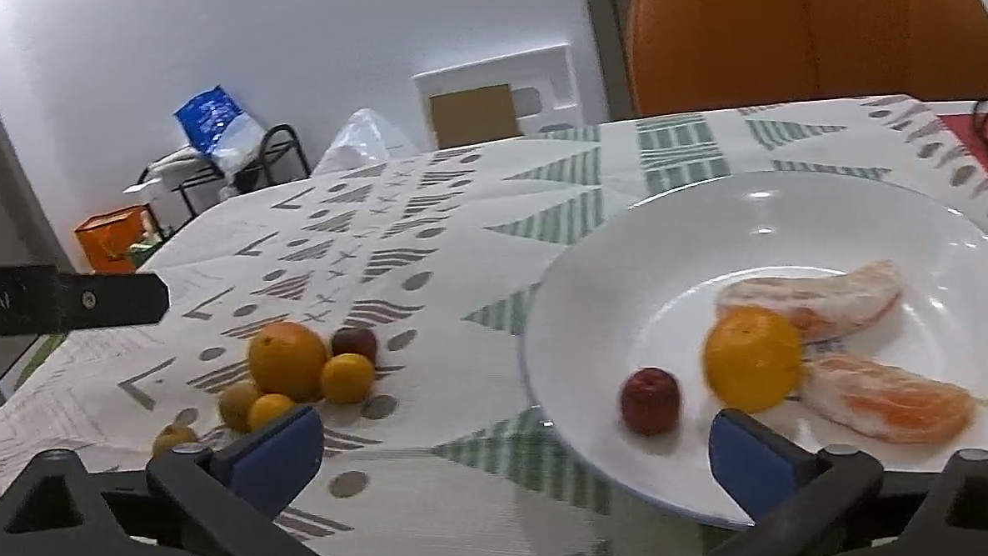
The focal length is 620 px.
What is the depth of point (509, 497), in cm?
22.1
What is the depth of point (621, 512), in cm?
20.4
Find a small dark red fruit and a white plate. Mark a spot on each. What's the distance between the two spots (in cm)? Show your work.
Small dark red fruit: pixel (650, 395), depth ≈ 21.8 cm
White plate: pixel (626, 301), depth ≈ 28.0 cm
Offset in the image plane ≈ 3.1 cm
Depth offset = 28.0 − 21.8 = 6.2 cm
Total distance = √(offset in the image plane² + depth offset²) = √(3.1² + 6.2²) = 6.9 cm
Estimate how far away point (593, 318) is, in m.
0.27
